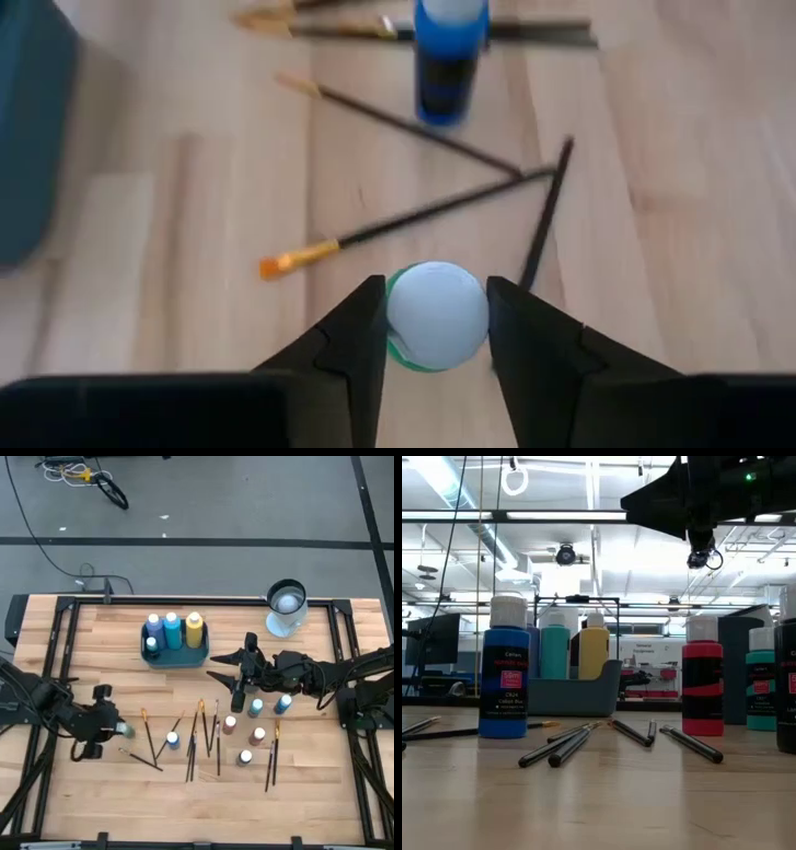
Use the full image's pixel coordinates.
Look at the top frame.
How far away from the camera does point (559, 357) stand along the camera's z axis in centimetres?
6.4

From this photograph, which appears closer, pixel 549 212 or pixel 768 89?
pixel 549 212

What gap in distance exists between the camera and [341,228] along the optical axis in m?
0.22

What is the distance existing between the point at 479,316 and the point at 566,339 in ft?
0.09

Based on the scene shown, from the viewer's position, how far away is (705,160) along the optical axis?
0.23 meters

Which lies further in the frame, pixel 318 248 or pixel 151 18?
pixel 151 18

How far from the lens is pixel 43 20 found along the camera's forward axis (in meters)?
0.23

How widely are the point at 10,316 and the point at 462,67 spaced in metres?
0.27

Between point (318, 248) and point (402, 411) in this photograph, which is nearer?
point (402, 411)

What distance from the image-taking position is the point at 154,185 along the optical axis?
0.23 meters

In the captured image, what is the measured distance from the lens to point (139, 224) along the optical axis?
22.6 centimetres

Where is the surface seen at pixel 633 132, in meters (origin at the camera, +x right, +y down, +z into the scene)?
(0.136, -0.056, 0.236)

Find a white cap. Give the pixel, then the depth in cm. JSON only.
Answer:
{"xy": [434, 315], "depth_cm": 9.4}

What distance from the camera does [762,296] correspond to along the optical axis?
8.08 inches

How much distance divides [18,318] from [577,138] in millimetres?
323

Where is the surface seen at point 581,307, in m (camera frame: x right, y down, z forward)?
(0.093, 0.041, 0.206)

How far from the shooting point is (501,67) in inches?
9.91

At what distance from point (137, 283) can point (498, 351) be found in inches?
8.09
